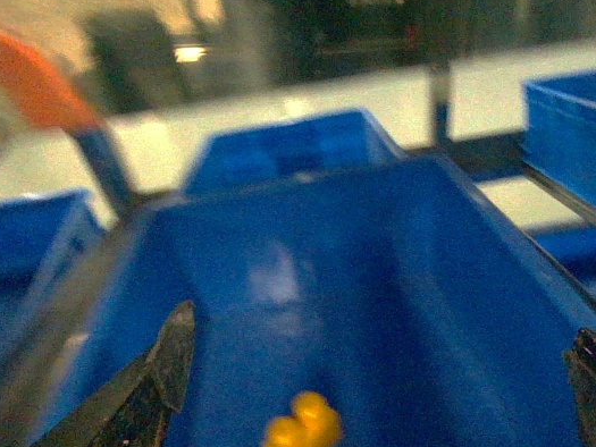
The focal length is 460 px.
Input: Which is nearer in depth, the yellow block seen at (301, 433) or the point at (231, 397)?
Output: The yellow block seen at (301, 433).
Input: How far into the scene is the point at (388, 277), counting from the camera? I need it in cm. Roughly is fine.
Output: Looks like 59 cm.
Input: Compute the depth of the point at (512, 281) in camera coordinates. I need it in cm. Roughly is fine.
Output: Its depth is about 34 cm.
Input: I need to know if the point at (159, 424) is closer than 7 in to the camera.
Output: Yes
